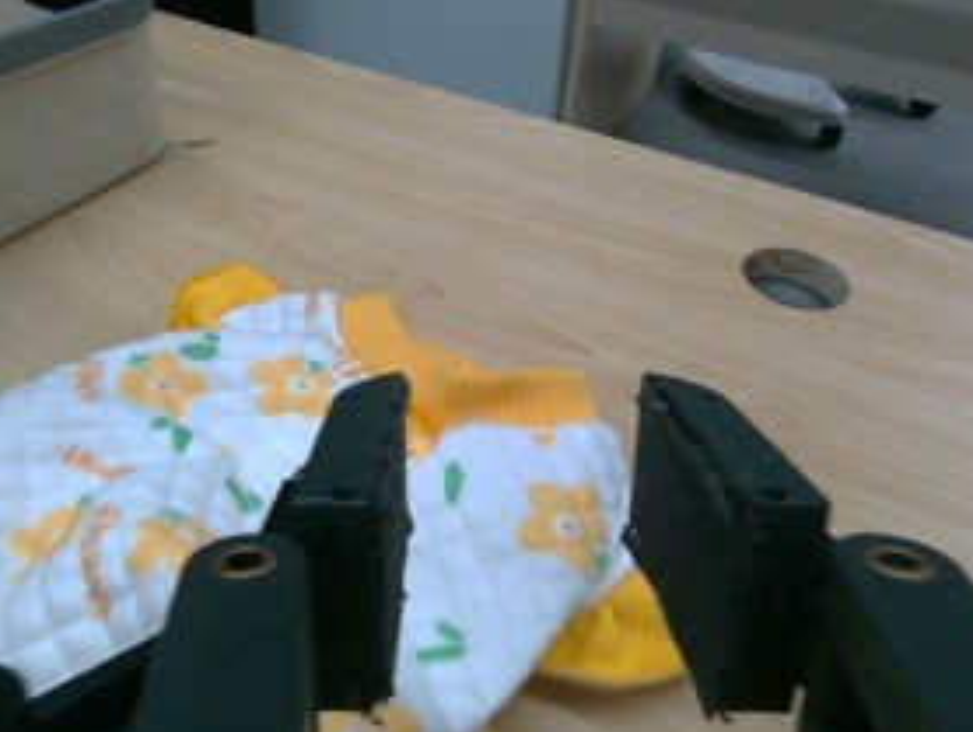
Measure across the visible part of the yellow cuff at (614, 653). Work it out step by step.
Real span ≈ 2.5 cm
Endpoints: (581, 613), (641, 686)
Apparent span = √((641 - 581)² + (686 - 613)²) = 94 px
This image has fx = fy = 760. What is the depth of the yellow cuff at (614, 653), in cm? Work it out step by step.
Depth = focal length · real span / apparent span = 760 · 2.5 / 94 = 20.2 cm
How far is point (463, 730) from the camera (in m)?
0.185
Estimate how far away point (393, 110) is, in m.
0.474
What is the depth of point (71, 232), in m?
0.367
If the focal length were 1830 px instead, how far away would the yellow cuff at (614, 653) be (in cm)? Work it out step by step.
Depth = focal length · real span / apparent span = 1830 · 2.5 / 94 = 48.7 cm
